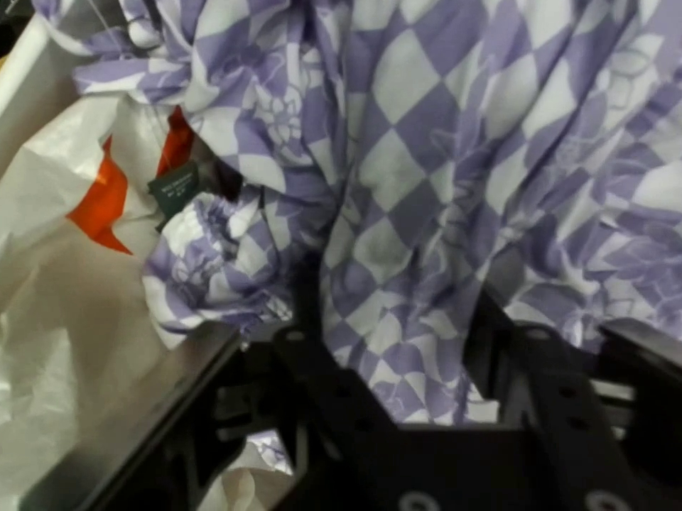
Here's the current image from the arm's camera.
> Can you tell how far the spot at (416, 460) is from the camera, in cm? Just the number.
7.8
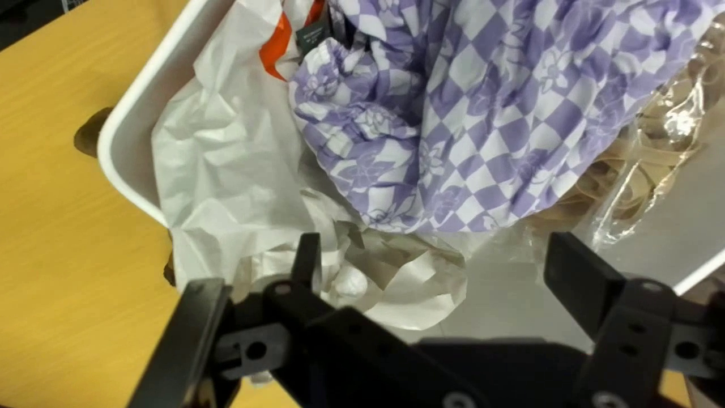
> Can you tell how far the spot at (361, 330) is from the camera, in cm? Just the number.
8.9
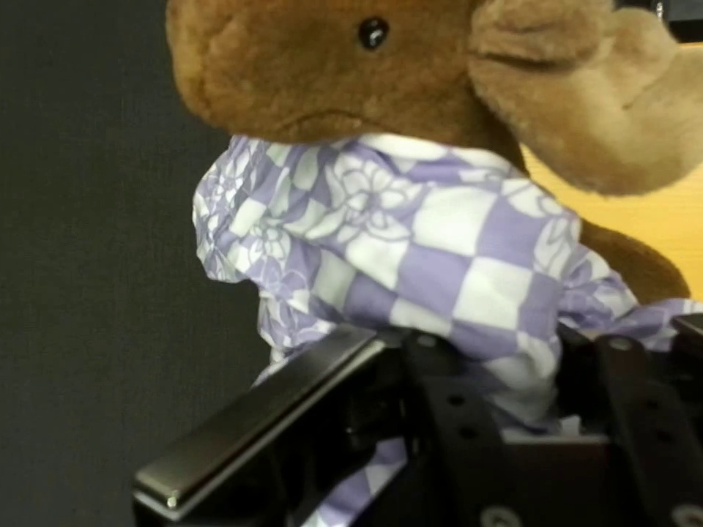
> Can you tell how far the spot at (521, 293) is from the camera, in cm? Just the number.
11.8
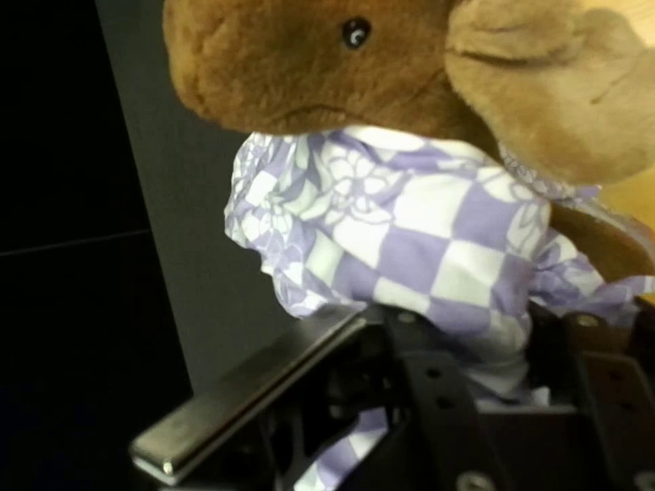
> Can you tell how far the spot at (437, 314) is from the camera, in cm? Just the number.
12.0
